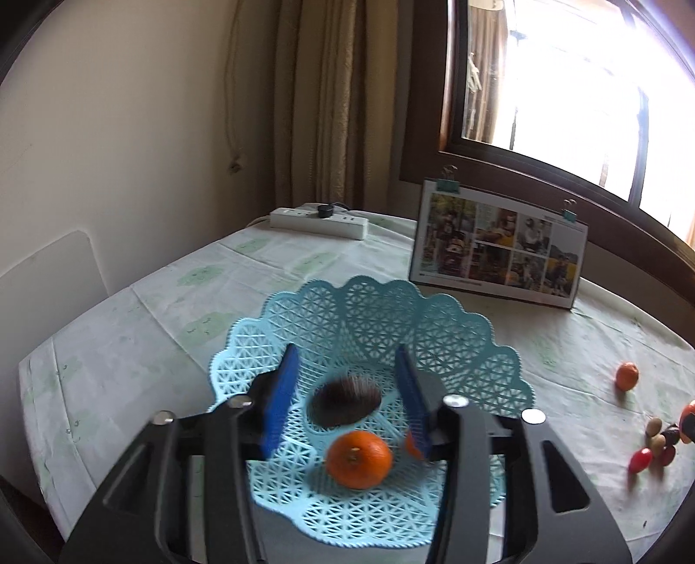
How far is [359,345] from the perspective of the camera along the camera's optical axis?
0.241 metres

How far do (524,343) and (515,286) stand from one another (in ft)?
0.347

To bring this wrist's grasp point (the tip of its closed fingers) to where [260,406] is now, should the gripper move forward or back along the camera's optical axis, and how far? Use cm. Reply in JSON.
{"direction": "back", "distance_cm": 5.6}

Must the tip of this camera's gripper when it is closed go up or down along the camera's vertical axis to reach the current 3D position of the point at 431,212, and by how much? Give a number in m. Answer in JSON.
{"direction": "up", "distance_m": 0.131}

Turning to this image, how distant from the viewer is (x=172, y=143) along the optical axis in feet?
1.641

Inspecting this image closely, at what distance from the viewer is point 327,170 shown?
2.365 feet

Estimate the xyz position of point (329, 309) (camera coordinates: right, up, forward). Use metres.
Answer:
(-0.014, -0.022, 0.242)

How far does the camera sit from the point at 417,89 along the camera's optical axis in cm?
62.6

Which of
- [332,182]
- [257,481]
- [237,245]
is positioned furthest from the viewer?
[332,182]

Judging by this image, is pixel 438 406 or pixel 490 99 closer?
pixel 438 406

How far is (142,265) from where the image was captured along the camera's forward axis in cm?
54.7

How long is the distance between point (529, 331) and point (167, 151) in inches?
32.24

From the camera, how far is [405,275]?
379mm

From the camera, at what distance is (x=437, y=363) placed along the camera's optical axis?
0.720 ft

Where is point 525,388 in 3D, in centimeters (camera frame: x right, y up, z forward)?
(12.6, -7.2, 14.4)

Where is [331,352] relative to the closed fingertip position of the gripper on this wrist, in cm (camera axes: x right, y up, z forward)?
(-1.1, -2.6, 10.2)

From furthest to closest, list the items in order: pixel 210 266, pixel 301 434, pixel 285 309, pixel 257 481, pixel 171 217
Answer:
pixel 171 217 > pixel 210 266 > pixel 285 309 > pixel 301 434 > pixel 257 481

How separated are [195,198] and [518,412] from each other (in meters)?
0.791

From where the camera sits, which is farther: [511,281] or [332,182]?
[332,182]

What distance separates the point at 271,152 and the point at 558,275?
84.4 cm

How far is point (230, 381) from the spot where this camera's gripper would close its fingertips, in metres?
0.086

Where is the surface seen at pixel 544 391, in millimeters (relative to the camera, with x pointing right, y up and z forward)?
(203, -108, 200)

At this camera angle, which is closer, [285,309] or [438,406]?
[438,406]

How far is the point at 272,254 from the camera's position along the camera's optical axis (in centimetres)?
40.3

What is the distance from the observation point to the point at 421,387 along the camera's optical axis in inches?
3.36

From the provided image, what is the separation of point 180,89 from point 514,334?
2.783 feet

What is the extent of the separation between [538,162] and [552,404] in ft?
2.587
